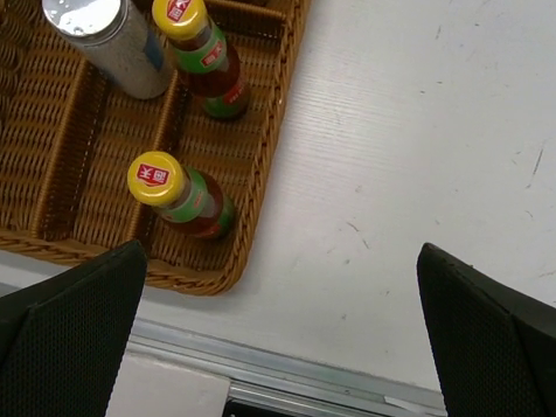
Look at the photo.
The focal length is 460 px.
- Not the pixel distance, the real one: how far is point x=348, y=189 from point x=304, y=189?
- approx. 4.6 centimeters
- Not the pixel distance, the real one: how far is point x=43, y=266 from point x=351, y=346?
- approx. 32.4 centimeters
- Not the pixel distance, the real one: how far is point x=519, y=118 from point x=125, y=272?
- approx. 46.5 centimeters
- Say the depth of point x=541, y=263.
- approx. 46.1 centimeters
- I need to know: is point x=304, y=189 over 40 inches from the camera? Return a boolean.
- false
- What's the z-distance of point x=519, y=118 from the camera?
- approx. 47.1 centimeters
